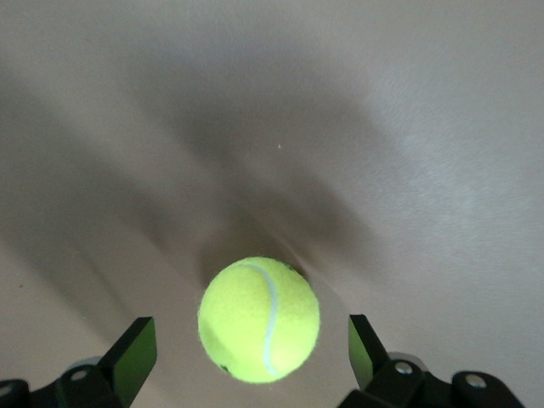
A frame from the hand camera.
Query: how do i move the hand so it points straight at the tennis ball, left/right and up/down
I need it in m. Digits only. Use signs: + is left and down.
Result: (-0.004, -0.011)
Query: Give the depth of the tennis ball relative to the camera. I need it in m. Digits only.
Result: 0.158
